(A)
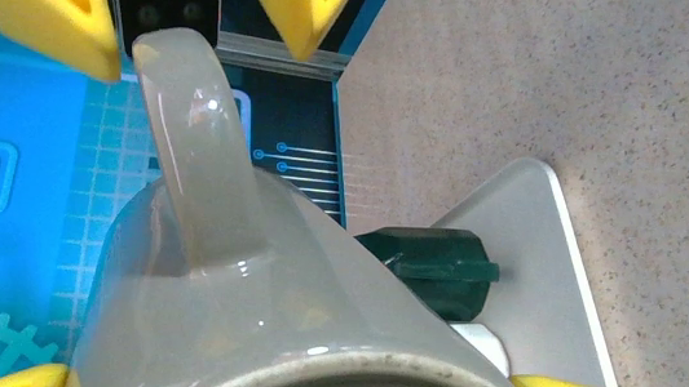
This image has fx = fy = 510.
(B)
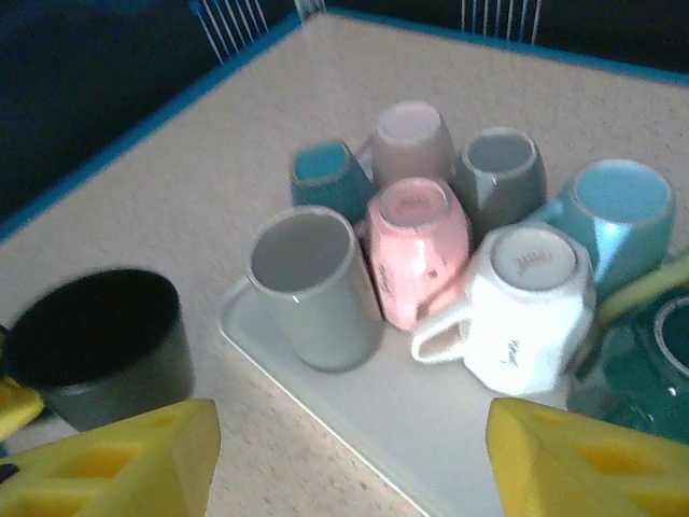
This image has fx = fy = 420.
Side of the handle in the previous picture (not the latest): left.
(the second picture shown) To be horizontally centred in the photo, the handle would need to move left.
